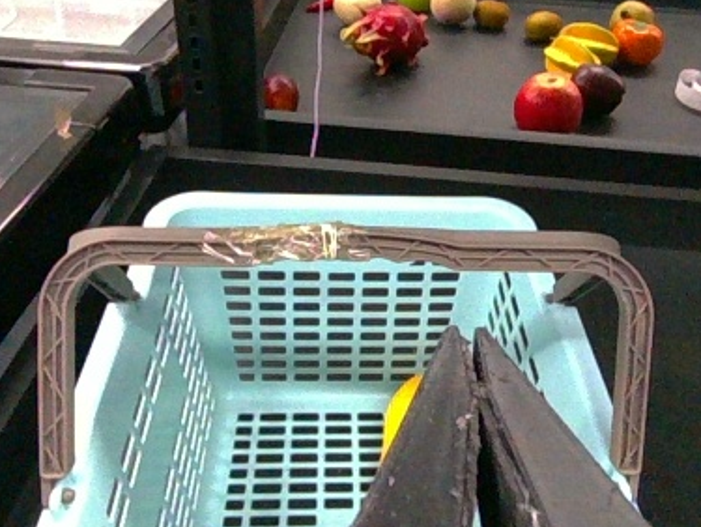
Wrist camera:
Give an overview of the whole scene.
A light blue plastic basket with slotted sides and a brownish-grey handle sits in the foreground, with a yellow object inside it partly hidden by the dark gripper jaws. Behind it, assorted fruit, including a dragon fruit and a red apple, is spread over a dark shelf. Clear, shiny tape is wrapped around part of the basket's handle.
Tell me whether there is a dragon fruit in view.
Yes, a pinkish-red dragon fruit is in the background, near the top of the photo.
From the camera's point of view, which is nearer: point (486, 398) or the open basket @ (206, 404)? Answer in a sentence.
The closer one is point (486, 398).
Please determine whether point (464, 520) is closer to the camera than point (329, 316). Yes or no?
yes
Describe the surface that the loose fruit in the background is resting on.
The fruit is resting on a flat, dark grey or black shelf-like surface.
